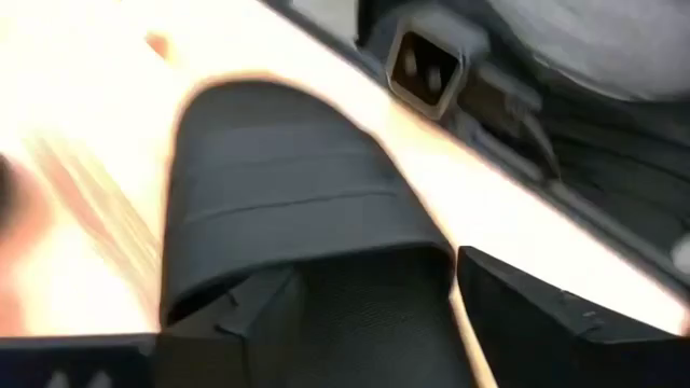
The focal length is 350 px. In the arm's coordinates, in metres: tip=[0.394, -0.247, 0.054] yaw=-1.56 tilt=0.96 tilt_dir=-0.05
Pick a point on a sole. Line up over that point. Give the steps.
Sole: pixel (356, 323)
Going straight down, the gripper lands at: (380, 258)
Error right in the picture ≈ -0.005 m
Error up in the picture ≈ -0.012 m
Picture right, in the arm's axes = (cos(yaw), sin(yaw)) = (cos(-1.56), sin(-1.56)) = (0.011, -1.000)
Picture up, in the arm's axes = (-sin(yaw), cos(yaw)) = (1.000, 0.011)
Move = error right · picture right + error up · picture up = -0.005 · (0.011, -1.000) + (-0.012) · (1.000, 0.011) = (-0.012, 0.005) m
Goal = tip + move = (0.394, -0.247) + (-0.012, 0.005) = (0.382, -0.242) m
Length of the move = √((-0.012)² + 0.005²) = 0.013 m
Lined up already (within 0.02 m)? 0.013 < 0.02, so yes
